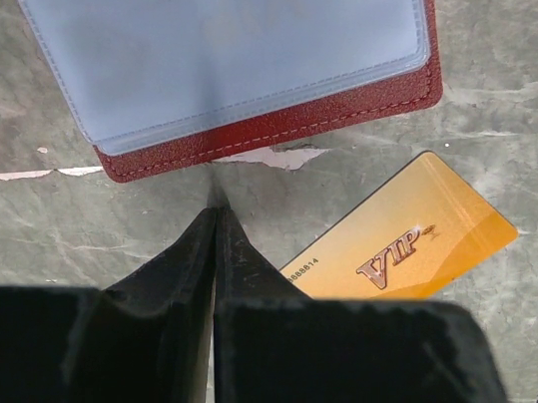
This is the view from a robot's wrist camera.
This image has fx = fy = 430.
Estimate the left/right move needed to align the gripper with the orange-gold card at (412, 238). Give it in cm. 7.0 centimeters to the right
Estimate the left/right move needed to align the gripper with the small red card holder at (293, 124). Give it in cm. 2.3 centimeters to the right
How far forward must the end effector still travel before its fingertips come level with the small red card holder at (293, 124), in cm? 1.1 centimeters
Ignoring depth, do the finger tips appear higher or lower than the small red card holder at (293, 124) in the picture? lower
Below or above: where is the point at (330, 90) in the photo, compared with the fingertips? above
